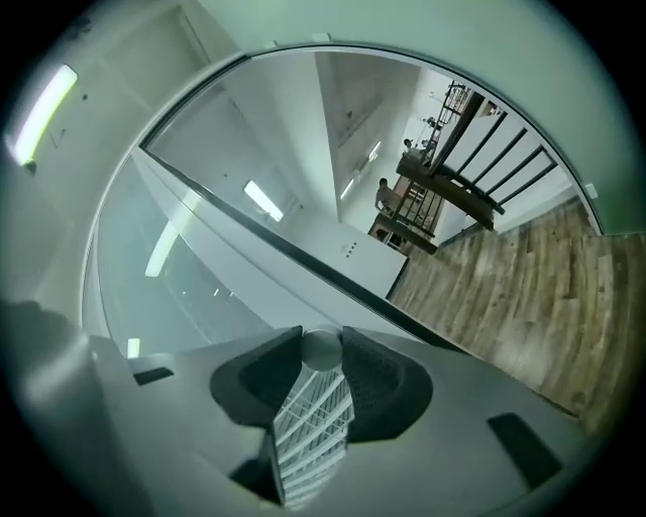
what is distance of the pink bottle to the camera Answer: No pink bottle in view
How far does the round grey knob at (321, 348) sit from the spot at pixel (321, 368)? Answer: 0.017 m
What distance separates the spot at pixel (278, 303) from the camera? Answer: 0.141 m
